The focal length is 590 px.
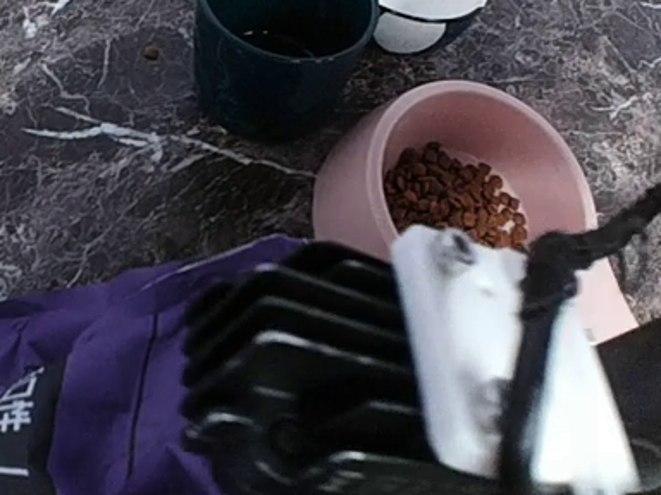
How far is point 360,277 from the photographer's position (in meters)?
0.081

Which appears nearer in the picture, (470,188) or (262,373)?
(262,373)

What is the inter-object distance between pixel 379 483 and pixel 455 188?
0.920ft

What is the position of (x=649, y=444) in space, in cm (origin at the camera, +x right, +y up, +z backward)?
(6.9, -4.0, -10.8)

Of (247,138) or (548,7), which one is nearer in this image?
(247,138)

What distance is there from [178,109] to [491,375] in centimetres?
28.7

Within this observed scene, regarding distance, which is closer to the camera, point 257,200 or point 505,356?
point 505,356

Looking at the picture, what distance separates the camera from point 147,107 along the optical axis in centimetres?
31.8

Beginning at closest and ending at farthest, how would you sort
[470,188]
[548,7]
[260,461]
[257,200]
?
[260,461] < [257,200] < [470,188] < [548,7]

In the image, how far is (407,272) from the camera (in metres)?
0.081

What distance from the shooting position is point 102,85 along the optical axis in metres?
0.316

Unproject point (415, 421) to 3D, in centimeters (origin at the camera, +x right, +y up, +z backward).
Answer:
(1.0, -2.0, -6.7)

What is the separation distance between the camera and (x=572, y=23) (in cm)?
44.2

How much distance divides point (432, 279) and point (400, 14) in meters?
0.265

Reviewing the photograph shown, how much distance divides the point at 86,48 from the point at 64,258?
0.442 feet

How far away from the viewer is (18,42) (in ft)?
1.024

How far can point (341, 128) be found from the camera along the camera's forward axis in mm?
346

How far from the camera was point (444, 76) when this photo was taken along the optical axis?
15.03 inches

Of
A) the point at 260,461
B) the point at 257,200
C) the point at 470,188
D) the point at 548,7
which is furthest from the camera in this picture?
the point at 548,7

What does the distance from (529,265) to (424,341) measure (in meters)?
0.030

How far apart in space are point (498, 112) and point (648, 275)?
0.164 m

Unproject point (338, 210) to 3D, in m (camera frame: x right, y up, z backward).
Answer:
(0.004, 0.018, -0.297)

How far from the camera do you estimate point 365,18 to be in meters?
0.281
